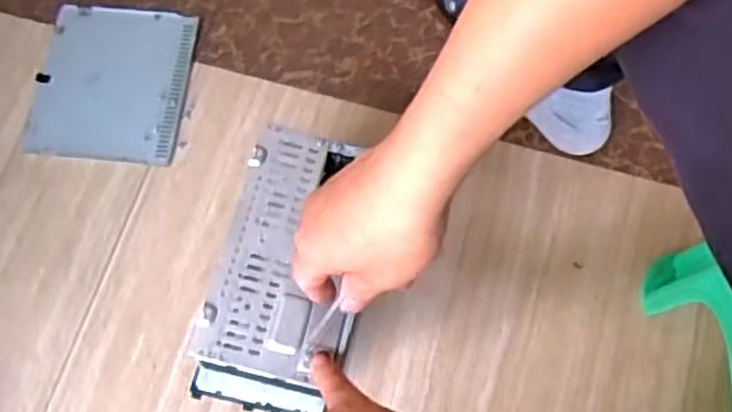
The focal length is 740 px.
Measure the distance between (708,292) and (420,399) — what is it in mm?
270

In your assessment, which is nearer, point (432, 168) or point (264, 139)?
point (432, 168)

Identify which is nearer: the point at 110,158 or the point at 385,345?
the point at 385,345

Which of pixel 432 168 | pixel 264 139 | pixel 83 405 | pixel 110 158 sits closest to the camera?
pixel 432 168

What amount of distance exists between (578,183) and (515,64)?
439 millimetres

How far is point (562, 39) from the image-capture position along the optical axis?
0.325 metres

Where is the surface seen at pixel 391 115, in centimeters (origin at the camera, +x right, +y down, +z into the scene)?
(2.7, -9.6, 78.2)

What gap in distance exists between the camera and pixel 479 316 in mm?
697

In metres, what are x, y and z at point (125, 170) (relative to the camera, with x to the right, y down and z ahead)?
(-0.246, -0.036, 0.768)

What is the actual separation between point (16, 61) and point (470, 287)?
0.548 meters

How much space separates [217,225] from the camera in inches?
29.41

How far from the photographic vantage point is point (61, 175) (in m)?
0.768

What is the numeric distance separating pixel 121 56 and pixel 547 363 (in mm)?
551

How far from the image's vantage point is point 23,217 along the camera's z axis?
75.5cm

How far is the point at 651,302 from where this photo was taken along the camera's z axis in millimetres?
678

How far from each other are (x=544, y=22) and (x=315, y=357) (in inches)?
10.99

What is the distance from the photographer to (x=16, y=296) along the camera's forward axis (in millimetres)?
726

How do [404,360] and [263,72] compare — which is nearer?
[404,360]

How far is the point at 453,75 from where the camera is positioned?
0.344 m

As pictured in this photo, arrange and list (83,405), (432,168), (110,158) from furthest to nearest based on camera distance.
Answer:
(110,158) → (83,405) → (432,168)

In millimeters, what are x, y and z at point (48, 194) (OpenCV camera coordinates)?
(-323, -11, 762)

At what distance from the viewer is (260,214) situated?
0.535 m

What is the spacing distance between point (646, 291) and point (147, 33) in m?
0.587
